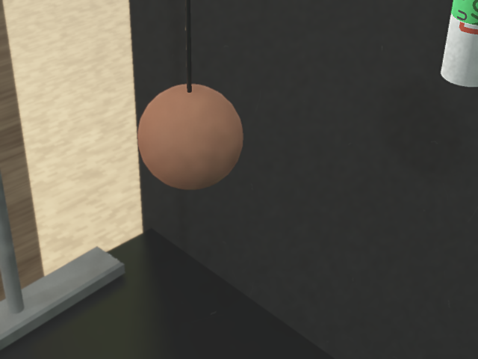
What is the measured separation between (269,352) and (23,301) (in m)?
0.17

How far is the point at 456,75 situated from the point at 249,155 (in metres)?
0.28

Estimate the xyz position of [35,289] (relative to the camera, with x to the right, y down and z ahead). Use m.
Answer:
(-0.138, 0.074, 0.545)

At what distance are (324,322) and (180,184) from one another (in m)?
0.22

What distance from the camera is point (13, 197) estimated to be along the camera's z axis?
0.80 m

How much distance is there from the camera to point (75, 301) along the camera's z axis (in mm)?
547

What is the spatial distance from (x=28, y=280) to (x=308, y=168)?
0.50 meters

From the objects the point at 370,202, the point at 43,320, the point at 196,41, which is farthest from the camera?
the point at 43,320

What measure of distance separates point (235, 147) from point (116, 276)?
0.28 metres

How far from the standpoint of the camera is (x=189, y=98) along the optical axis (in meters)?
0.31

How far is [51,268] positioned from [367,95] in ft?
4.04

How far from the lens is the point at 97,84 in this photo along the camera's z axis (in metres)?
2.18

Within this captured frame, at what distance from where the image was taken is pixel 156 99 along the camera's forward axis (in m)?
0.32

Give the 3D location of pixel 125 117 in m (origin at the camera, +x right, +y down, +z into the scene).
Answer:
(-0.288, -0.156, 2.034)

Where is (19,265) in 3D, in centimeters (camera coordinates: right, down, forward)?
(-23.1, 9.1, 84.8)

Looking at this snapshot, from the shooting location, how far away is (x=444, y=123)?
0.38 m

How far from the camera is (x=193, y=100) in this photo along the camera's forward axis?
1.020 ft

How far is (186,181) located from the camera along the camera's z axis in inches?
12.44

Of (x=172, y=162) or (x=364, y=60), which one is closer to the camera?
(x=172, y=162)

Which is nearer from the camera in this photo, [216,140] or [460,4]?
[460,4]

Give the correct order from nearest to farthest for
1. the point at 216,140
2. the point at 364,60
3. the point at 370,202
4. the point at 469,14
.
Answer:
the point at 469,14 → the point at 216,140 → the point at 364,60 → the point at 370,202

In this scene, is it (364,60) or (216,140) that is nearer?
(216,140)

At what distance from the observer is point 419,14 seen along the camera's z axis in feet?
1.20
